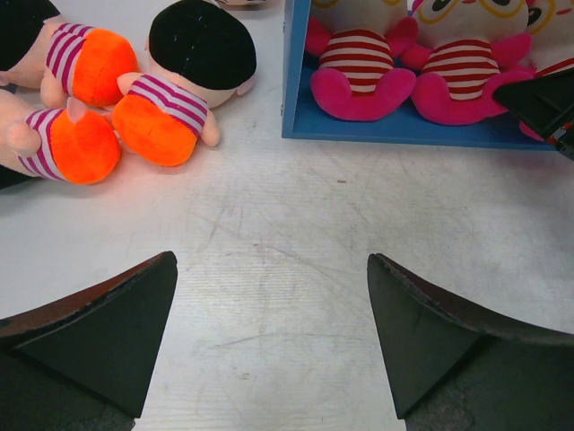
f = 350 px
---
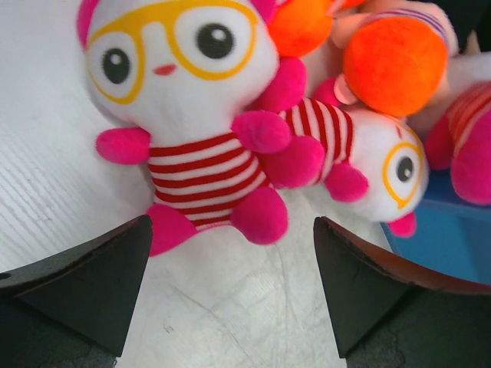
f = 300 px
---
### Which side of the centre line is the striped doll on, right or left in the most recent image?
Right.

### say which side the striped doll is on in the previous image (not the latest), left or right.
Right.

